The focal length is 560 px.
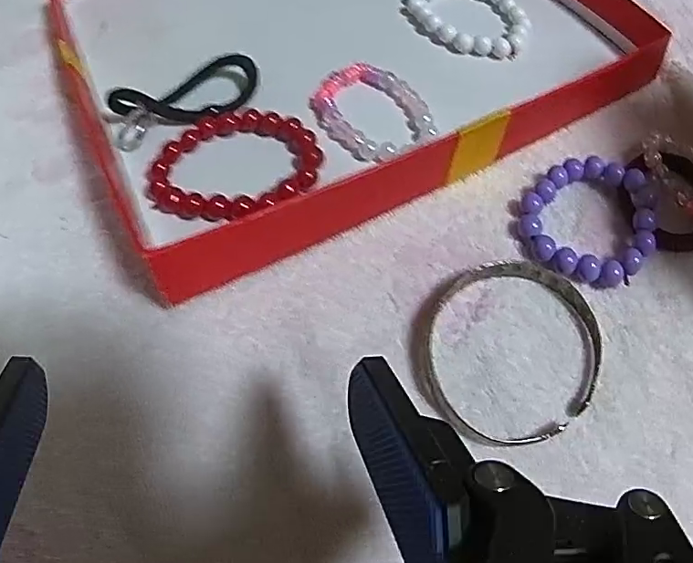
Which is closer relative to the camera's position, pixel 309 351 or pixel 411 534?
pixel 411 534

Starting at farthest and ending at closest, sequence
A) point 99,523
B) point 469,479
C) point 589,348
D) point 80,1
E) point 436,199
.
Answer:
point 80,1 → point 436,199 → point 589,348 → point 99,523 → point 469,479

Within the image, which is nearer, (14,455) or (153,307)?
(14,455)

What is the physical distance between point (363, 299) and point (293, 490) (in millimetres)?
67

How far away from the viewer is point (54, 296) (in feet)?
0.645

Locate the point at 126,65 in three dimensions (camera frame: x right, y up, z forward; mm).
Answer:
(-110, 112, 256)

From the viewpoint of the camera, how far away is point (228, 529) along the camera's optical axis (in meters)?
0.154

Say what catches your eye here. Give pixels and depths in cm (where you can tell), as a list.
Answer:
- purple bead bracelet [589, 222]
- silver bangle [512, 353]
- red tray [409, 188]: 20.1 cm
- black hair tie [183, 93]

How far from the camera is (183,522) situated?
15.5cm

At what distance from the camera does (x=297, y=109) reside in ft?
0.761

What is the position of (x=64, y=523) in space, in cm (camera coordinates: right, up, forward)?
(-8.5, -8.1, 15.2)

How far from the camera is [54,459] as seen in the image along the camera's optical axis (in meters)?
0.163

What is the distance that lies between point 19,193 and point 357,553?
0.690ft

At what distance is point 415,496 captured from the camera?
86 millimetres

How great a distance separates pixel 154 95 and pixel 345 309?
14.2 cm

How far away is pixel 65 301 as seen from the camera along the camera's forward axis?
195mm

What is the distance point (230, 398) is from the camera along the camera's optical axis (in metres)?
0.175

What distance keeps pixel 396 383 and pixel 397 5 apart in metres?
0.230
